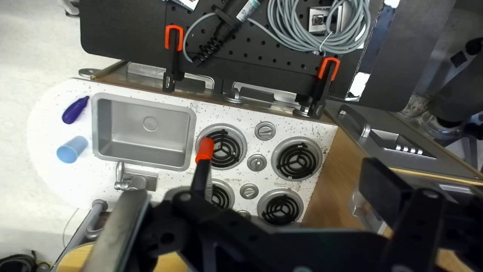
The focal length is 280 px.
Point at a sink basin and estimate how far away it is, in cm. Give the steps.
Pixel: (143, 129)
Edge pixels: (92, 124), (193, 140)
Size in the image = √((193 - 92)² + (140 - 124)²) = 102 px
Real size ≈ 25.7 cm
Depth = focal length · real size / size in the image = 280 · 25.7 / 102 = 70.5 cm
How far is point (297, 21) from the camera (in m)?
0.419
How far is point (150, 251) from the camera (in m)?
0.110
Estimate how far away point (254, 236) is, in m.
0.083
